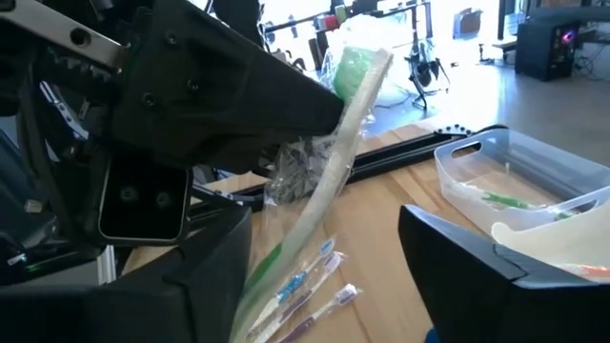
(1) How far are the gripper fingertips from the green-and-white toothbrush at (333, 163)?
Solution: 1.0 inches
